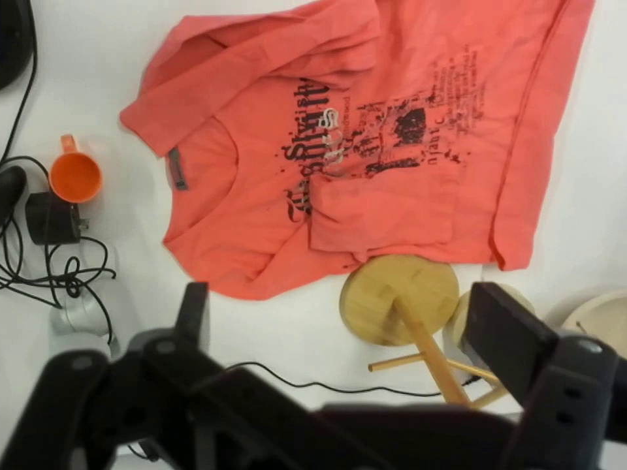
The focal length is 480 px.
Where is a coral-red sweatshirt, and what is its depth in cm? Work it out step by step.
Pixel: (274, 202)
Edges: (170, 164), (560, 117)
Apparent span = √((560 - 170)² + (164 - 117)²) = 393 px
Actual span ≈ 46.2 cm
Depth = focal length · actual span / apparent span = 480 · 46.2 / 393 = 56.4 cm
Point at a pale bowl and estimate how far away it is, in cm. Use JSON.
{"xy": [616, 323], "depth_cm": 68.9}
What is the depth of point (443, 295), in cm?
66.7
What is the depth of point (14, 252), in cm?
61.9
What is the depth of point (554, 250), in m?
0.648
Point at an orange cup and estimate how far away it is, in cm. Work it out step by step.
Pixel: (75, 175)
Edges: (57, 157), (94, 197)
Apparent span = √((94 - 57)² + (197 - 157)²) = 54 px
Actual span ≈ 6.0 cm
Depth = focal length · actual span / apparent span = 480 · 6.0 / 54 = 53.3 cm
